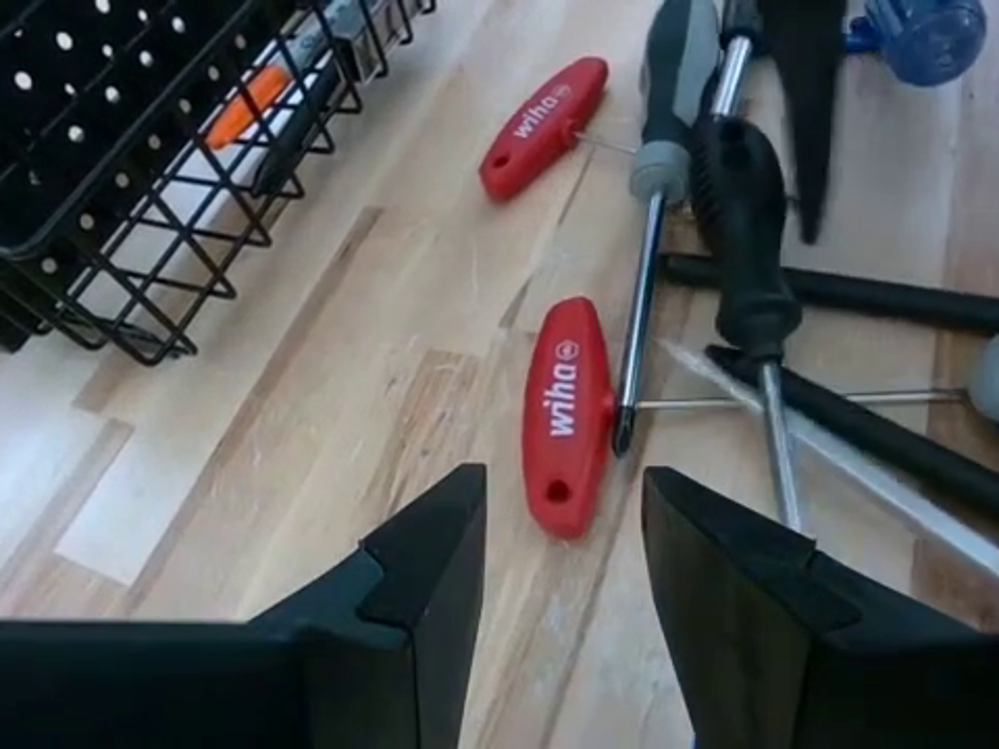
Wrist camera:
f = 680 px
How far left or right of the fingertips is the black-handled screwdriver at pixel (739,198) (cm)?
right by 6.0 cm
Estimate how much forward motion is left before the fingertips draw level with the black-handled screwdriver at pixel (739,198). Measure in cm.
11.2 cm
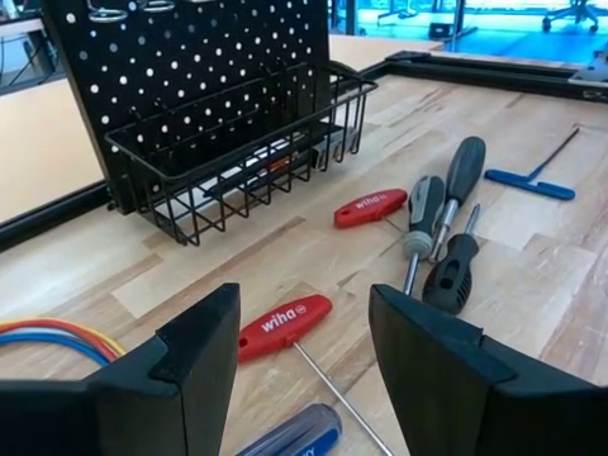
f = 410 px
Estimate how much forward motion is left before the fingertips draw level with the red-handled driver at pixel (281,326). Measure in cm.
13.3 cm
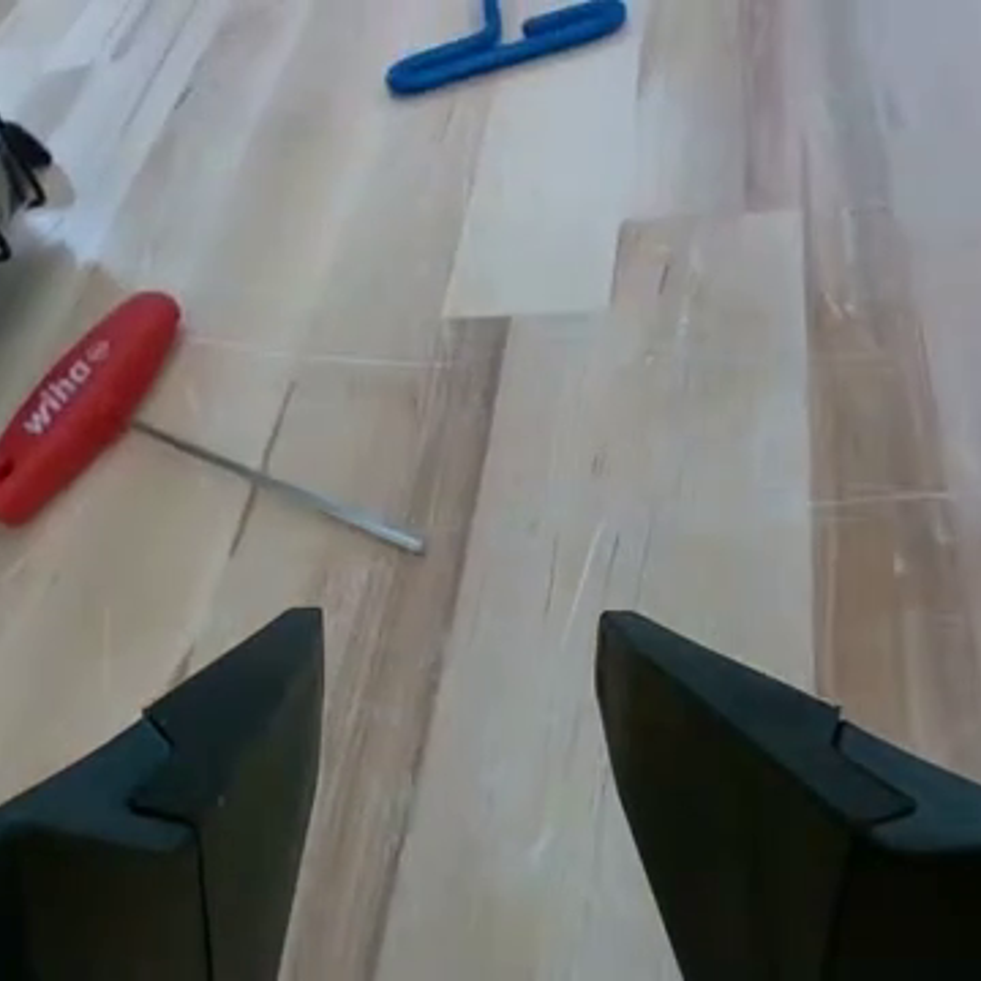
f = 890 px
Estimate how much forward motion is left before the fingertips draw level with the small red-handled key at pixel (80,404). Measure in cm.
13.4 cm
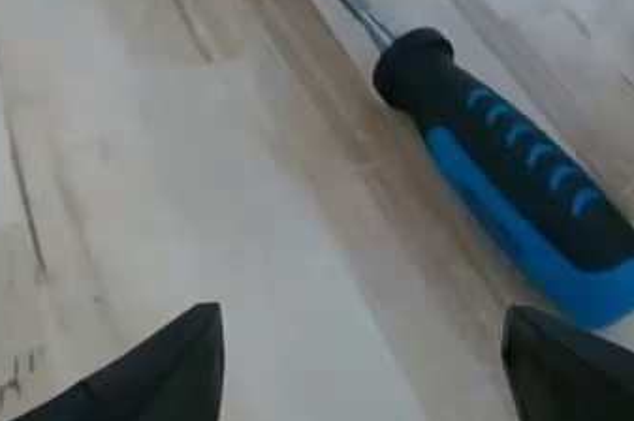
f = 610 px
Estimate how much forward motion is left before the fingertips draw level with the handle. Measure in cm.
7.9 cm
